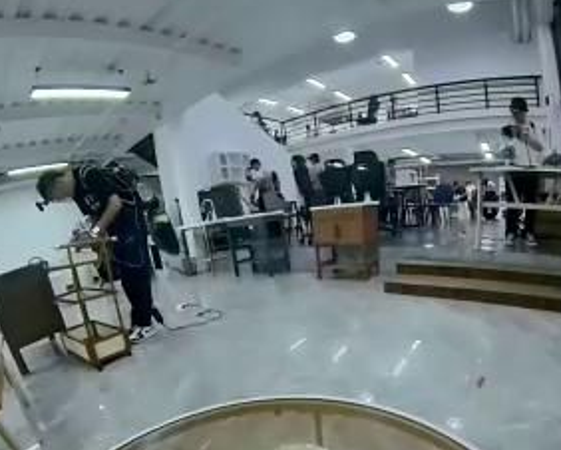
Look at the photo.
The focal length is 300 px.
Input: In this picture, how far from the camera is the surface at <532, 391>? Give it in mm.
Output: 833 mm.
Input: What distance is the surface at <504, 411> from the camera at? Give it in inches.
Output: 30.1 in.
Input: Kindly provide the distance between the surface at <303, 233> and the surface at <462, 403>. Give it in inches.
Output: 141.8 in.
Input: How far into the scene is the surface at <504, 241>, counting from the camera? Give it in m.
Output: 2.846 m.
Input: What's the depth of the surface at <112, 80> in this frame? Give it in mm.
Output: 3741 mm.
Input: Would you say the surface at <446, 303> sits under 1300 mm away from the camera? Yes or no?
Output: No.
